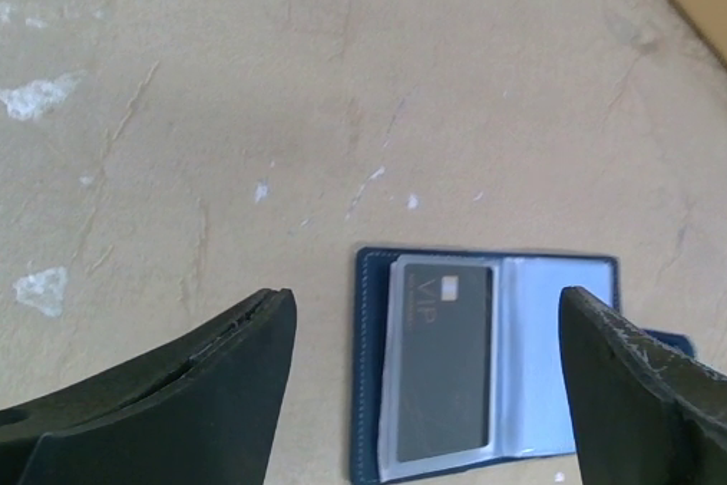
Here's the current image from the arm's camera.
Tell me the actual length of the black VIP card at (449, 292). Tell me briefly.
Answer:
Roughly 85 millimetres at its longest.
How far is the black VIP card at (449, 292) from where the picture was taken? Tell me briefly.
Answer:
It's 285 millimetres away.
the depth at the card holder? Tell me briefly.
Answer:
283 millimetres.
